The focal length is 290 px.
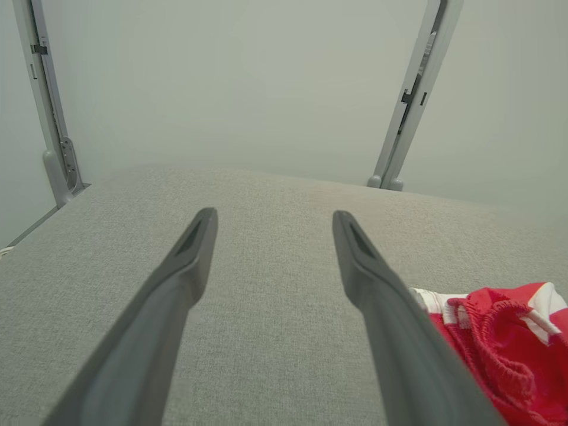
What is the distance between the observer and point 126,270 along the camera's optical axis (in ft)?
0.952

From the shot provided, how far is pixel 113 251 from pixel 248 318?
17.2 centimetres

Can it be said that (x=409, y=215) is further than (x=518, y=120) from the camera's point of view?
No

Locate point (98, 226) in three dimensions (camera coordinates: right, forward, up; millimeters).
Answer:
(-231, 343, -17)

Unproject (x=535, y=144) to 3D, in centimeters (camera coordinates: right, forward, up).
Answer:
(72.7, 84.5, 20.0)

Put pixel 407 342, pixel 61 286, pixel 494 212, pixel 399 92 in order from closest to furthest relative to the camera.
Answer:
1. pixel 407 342
2. pixel 61 286
3. pixel 494 212
4. pixel 399 92

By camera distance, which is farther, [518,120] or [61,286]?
[518,120]

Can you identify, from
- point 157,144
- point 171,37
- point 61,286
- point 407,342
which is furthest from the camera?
point 157,144

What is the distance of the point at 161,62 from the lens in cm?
73.9

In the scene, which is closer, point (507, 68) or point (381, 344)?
point (381, 344)

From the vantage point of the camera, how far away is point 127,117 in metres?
0.818

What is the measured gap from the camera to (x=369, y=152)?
87.8 cm

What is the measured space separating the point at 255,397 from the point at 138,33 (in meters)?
0.852

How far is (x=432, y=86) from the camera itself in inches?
30.57

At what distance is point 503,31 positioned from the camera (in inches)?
27.56

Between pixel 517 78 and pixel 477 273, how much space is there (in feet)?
2.276

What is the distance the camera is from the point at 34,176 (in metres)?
0.686

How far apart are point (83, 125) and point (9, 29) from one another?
31.7cm

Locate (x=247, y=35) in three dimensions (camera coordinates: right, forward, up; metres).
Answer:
(-0.093, 0.709, 0.453)

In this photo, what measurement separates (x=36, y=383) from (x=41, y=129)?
29.41 inches

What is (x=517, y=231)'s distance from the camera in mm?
472

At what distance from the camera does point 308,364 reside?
24.2cm

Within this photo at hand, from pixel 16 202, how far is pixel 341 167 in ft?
2.859
